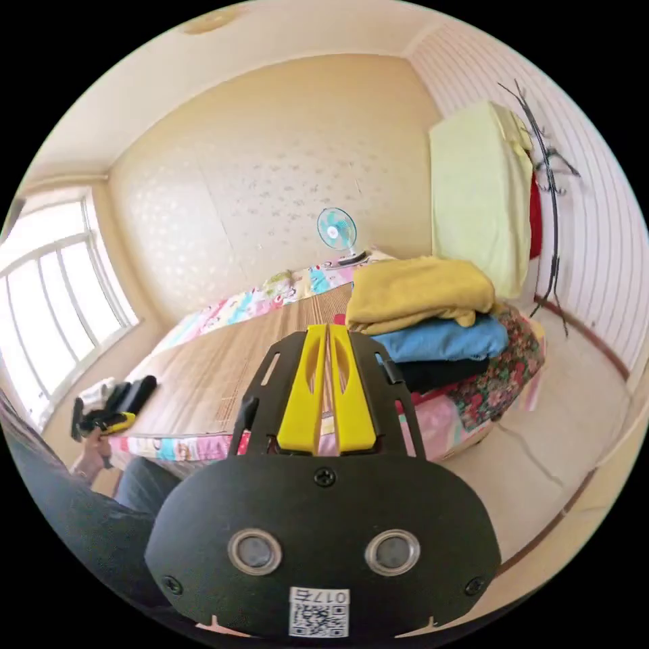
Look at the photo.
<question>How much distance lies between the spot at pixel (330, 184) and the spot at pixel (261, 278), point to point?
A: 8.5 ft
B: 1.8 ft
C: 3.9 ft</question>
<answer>C</answer>
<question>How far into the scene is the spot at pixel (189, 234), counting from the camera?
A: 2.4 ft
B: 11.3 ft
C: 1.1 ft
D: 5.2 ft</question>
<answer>D</answer>
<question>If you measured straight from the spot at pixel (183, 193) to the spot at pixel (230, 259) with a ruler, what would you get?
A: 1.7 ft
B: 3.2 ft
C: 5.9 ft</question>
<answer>B</answer>
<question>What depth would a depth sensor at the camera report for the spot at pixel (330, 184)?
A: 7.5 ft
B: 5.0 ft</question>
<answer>B</answer>
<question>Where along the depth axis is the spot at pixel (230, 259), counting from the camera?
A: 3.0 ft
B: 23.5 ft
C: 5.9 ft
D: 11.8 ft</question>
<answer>C</answer>
